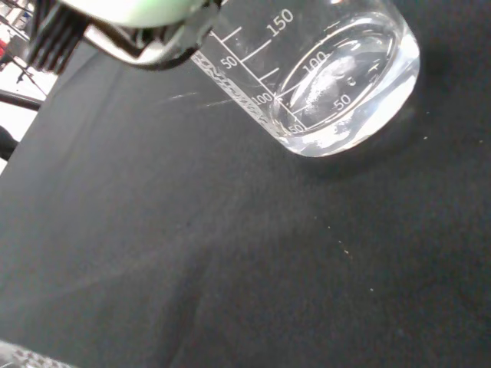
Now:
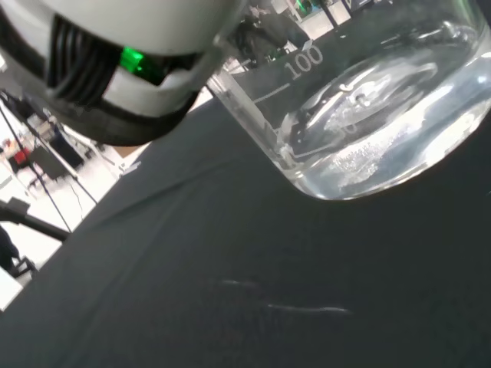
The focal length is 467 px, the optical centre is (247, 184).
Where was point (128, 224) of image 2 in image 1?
[90, 77]
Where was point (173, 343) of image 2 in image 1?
[131, 161]
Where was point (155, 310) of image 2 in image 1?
[115, 140]
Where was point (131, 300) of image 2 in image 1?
[96, 138]
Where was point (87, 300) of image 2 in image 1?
[61, 149]
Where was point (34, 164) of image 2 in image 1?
[17, 57]
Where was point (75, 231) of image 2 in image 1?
[46, 98]
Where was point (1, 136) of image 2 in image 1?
out of view
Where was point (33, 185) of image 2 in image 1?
[21, 80]
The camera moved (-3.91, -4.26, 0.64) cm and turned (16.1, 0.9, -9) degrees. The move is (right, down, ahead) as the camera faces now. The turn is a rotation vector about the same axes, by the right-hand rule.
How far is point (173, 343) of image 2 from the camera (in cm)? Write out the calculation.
In image 1: (131, 161)
Lens distortion: small
Corrected for the turn = (131, 161) rotated by (-16.1, -0.9, 9) degrees = (115, 275)
Disparity in y = 275 - 343 = -68 px
Pixels from centre = 275 - 184 = 91 px
Depth = (focal length · move down - pixels from centre · move ahead) / disparity = (467 · (-4.26) - 91 · 0.64) / (-68) = (-1989.42 - 58.24) / (-68) = -2047.66 / (-68) = 30.1 cm
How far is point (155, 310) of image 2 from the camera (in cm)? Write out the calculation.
In image 1: (115, 140)
Lens distortion: small
Corrected for the turn = (115, 140) rotated by (-16.1, -0.9, 9) degrees = (104, 251)
Disparity in y = 251 - 310 = -59 px
Pixels from centre = 251 - 184 = 67 px
Depth = (focal length · move down - pixels from centre · move ahead) / disparity = (467 · (-4.26) - 67 · 0.64) / (-59) = (-1989.42 - 42.88) / (-59) = -2032.3 / (-59) = 34.4 cm
